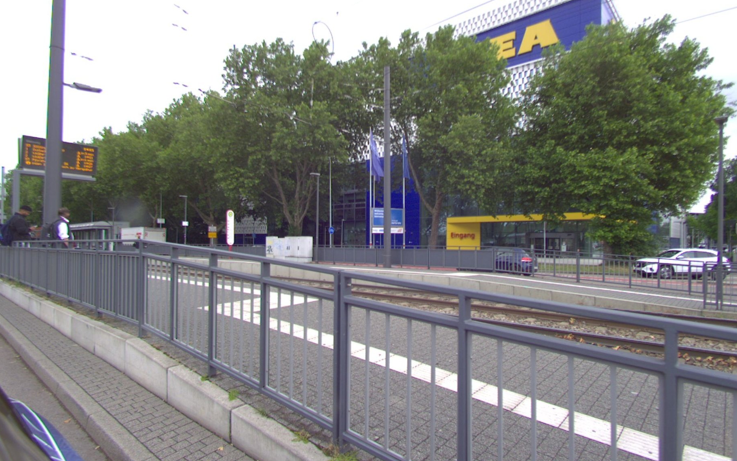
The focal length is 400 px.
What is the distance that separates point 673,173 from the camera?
24425 millimetres

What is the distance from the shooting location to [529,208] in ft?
110

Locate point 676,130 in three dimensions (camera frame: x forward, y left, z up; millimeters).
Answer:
(23981, -18258, 5773)

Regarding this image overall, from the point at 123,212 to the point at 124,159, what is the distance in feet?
135

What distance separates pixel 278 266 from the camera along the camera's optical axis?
62.4ft

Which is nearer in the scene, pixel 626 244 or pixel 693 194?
pixel 693 194

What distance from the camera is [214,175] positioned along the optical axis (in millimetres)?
41702

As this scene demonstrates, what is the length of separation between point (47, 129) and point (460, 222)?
5156 centimetres

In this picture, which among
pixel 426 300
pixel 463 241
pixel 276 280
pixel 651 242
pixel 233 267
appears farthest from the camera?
pixel 463 241

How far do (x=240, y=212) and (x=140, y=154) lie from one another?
14.2 m

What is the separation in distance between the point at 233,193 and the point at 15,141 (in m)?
27.3

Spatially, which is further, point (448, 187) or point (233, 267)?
point (448, 187)

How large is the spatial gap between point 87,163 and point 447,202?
110ft

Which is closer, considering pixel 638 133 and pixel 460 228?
pixel 638 133

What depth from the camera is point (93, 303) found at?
16.4ft

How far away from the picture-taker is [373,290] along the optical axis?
520 inches

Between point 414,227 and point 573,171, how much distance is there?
34.4 meters

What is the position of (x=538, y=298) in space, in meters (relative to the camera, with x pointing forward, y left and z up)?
(10.62, -4.48, -1.74)

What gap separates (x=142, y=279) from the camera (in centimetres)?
394

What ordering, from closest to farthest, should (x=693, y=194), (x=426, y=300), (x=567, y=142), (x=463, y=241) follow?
(x=426, y=300) → (x=693, y=194) → (x=567, y=142) → (x=463, y=241)

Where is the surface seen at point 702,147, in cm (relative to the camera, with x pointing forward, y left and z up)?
(2379, -1961, 469)

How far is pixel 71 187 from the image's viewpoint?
221 feet

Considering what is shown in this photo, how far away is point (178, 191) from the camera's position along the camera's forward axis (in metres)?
55.7
